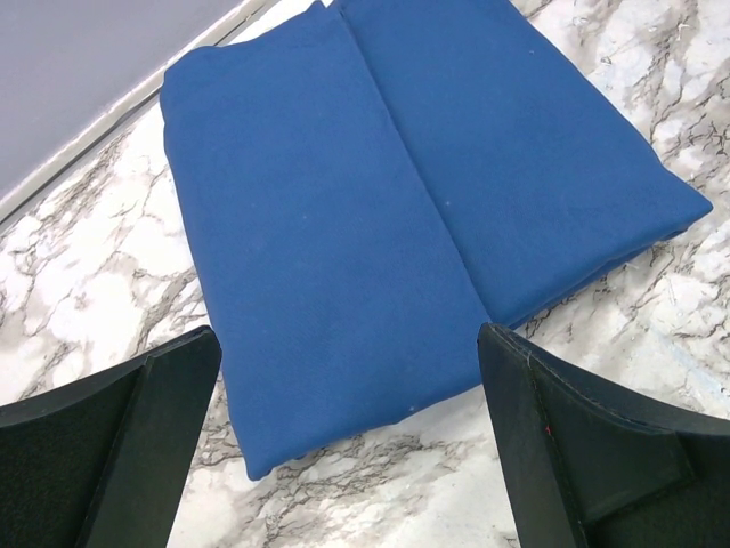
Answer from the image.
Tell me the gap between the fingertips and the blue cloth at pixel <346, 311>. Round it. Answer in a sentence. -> It's 10 centimeters.
